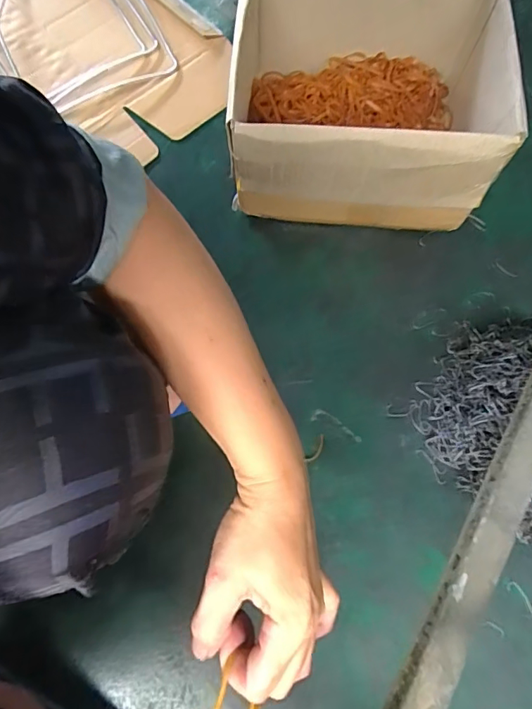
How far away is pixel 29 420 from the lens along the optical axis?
0.602 feet

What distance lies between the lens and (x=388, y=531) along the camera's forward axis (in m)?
0.58

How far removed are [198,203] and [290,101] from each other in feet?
0.62

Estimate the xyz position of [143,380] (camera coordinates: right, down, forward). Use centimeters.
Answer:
(-5.7, 1.1, 22.7)

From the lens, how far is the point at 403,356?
0.62m

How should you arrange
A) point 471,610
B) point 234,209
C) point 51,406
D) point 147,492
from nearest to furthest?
point 51,406, point 147,492, point 471,610, point 234,209

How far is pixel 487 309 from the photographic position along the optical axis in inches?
24.97

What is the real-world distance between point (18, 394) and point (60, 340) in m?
0.03

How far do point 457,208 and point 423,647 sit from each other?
45.4cm

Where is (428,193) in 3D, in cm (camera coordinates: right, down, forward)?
(19.4, -19.2, 54.0)

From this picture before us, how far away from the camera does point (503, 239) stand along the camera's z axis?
2.164 feet

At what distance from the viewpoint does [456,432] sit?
0.57 meters

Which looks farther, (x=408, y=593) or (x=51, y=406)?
(x=408, y=593)

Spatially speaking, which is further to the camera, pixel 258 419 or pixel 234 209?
pixel 234 209

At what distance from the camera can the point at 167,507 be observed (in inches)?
22.59

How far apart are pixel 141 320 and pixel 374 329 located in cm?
40.4

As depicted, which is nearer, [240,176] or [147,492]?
[147,492]

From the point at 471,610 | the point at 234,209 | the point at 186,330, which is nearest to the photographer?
the point at 186,330

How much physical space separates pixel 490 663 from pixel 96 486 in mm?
522

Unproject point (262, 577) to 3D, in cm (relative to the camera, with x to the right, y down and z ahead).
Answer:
(-0.2, 11.7, 27.9)

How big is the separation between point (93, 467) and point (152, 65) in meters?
0.74

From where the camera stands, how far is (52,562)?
7.61 inches

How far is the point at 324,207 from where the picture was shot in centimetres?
59.4
